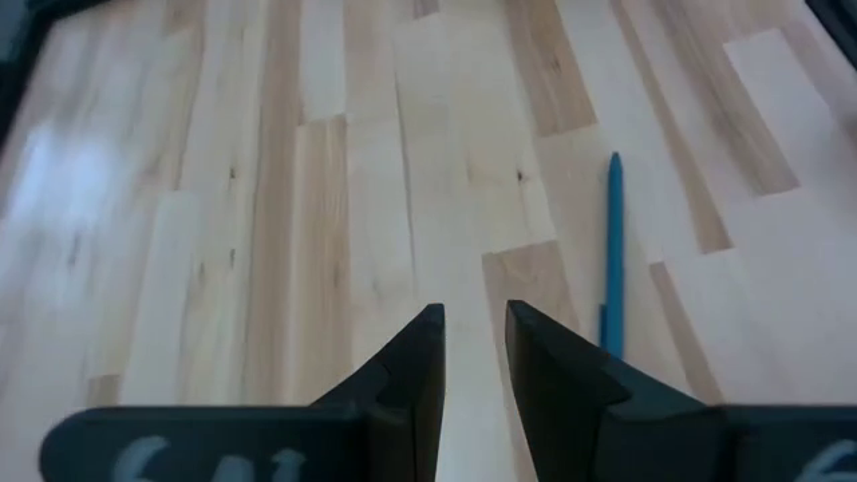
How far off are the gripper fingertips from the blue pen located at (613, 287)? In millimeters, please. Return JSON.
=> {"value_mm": 155}
